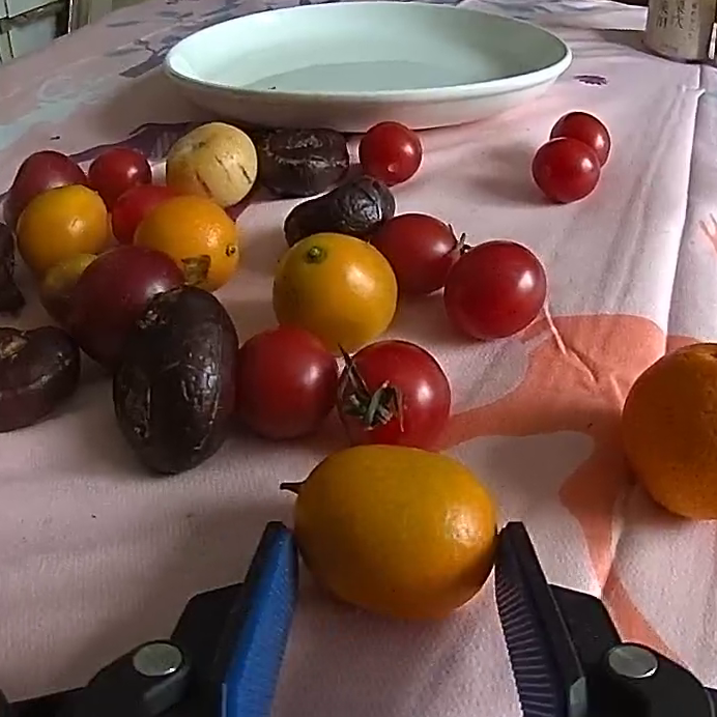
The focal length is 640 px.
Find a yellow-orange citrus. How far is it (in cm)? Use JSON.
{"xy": [397, 529], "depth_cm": 11.1}
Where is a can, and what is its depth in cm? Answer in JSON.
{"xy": [680, 11], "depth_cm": 46.7}
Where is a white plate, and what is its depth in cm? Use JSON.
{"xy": [374, 74], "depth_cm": 39.5}
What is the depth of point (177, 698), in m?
0.070
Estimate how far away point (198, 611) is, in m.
0.088
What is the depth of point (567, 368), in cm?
18.8
